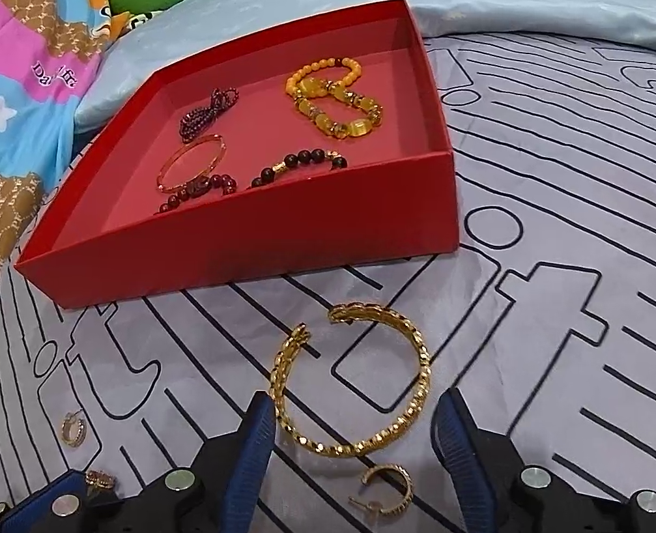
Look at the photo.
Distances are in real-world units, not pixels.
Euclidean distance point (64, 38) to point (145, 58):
29.9 cm
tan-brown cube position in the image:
no tan-brown cube in this image
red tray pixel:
(249, 249)
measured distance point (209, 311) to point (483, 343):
12.2 cm
